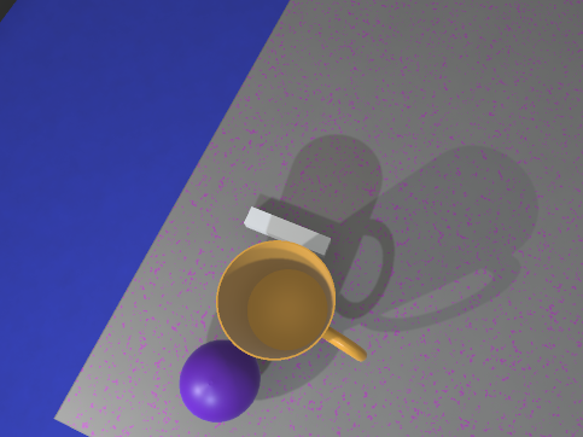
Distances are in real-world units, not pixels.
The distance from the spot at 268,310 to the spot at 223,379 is 9 centimetres.
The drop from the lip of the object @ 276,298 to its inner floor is 10 centimetres.
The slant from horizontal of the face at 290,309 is 0°.
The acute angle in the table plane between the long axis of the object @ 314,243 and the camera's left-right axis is 24°.
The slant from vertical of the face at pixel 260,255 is 1°.
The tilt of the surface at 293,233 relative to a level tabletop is 0°.
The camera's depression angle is 73°.
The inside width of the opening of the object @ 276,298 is 8 centimetres.
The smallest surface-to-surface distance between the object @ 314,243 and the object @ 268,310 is 2 centimetres.
